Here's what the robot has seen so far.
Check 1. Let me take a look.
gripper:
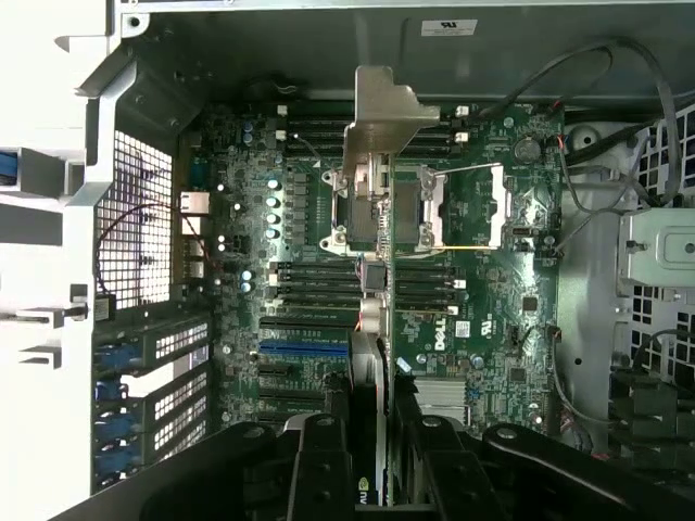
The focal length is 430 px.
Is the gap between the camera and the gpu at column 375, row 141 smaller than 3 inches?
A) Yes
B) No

B)

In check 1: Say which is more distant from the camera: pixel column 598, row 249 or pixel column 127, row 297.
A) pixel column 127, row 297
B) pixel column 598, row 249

B)

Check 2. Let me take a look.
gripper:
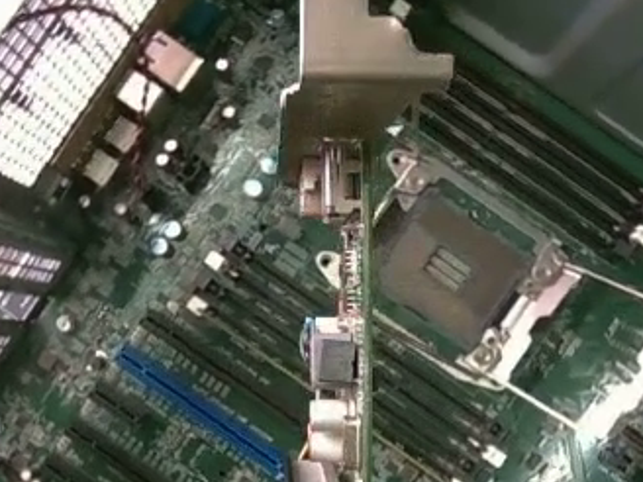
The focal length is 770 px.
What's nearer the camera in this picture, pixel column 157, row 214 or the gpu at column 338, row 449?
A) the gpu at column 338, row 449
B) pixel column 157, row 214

A)

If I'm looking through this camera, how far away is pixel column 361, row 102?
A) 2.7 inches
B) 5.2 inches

B)

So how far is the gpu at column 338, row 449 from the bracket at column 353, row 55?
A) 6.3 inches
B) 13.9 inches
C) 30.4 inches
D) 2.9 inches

D)

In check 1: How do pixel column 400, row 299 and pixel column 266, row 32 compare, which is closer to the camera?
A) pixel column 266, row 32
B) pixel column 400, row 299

A)

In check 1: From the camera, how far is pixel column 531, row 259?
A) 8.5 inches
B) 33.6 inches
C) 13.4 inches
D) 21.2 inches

C)

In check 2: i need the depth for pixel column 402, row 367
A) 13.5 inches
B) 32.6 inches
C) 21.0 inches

A)

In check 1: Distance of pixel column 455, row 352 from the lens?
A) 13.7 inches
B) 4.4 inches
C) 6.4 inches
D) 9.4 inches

A)

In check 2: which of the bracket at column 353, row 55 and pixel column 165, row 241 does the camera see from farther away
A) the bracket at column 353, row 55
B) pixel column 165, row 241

B)

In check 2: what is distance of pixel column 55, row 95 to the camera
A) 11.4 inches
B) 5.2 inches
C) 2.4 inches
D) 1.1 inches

A)

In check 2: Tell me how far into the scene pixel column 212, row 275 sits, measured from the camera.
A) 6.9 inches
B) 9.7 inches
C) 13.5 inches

C)

